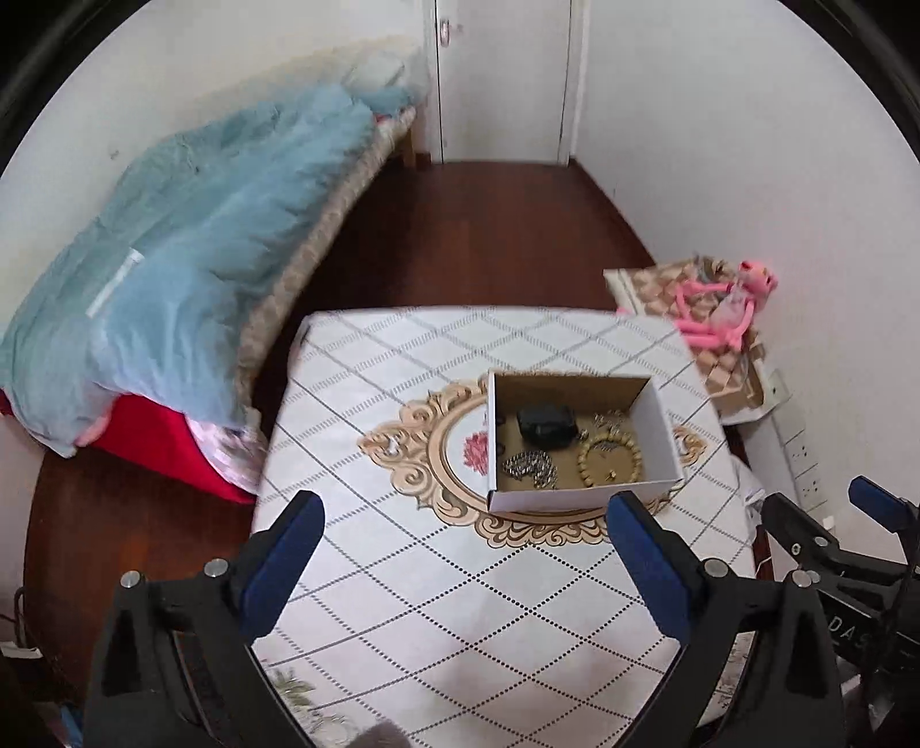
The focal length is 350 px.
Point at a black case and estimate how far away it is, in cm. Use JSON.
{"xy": [545, 424], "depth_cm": 33.6}
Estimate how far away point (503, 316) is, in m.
0.496
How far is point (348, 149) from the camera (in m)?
0.788
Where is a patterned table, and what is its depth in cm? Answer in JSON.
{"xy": [460, 605], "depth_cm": 28.7}
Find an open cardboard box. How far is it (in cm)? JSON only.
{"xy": [659, 438], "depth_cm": 32.2}
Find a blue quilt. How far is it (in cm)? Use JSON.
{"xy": [190, 271], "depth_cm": 36.0}
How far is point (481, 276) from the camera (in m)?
1.272
